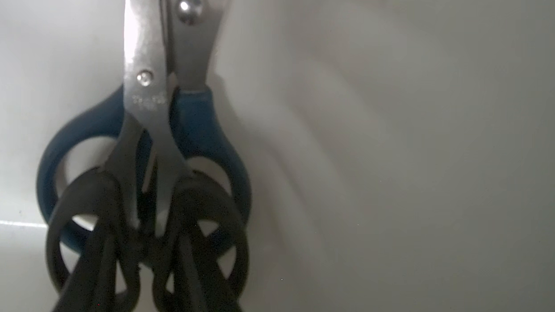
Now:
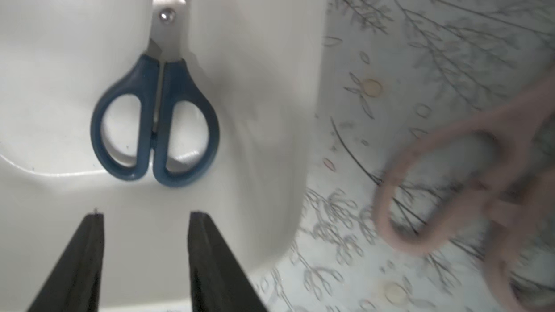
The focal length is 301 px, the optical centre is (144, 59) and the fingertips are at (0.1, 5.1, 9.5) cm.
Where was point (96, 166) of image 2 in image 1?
[25, 219]
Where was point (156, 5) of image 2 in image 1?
out of view
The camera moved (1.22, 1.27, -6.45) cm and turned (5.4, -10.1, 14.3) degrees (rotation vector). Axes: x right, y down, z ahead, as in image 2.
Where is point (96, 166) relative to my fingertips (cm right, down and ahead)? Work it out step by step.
In image 1: (25, 219)
Lens distortion: small
Without the rotation = (25, 219) rotated by (-5.4, 10.1, -14.3) degrees = (124, 268)
Shift in y = 268 − 166 = 102 px
Pixels from centre = 268 − 59 = 209 px
Depth = (focal length × move down − pixels from centre × move ahead) / shift = (301 × 1.27 − 209 × (-6.45)) / 102 = (382.27 − (-1348.05)) / 102 = 1730.32 / 102 = 17.0 cm
Right of the camera ≈ -2.8 cm
Down from the camera ≈ 5.7 cm
Offset = (right, down, depth) − fingertips = (-2.8, 5.7, 17.0) − (0.1, 5.1, 9.5) = (-2.9, 0.6, 7.5) cm
If I closed now, would that point be between the fingertips? no
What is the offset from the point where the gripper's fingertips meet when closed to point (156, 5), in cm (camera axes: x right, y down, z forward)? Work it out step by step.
In image 1: out of view, so can't triangulate
Depth ≈ 13.8 cm
Right of the camera ≈ 0.5 cm
Down from the camera ≈ -2.3 cm
Offset = (right, down, depth) − fingertips = (0.5, -2.3, 13.8) − (0.1, 5.1, 9.5) = (0.4, -7.4, 4.3) cm
If I closed now, would that point be between the fingertips? no
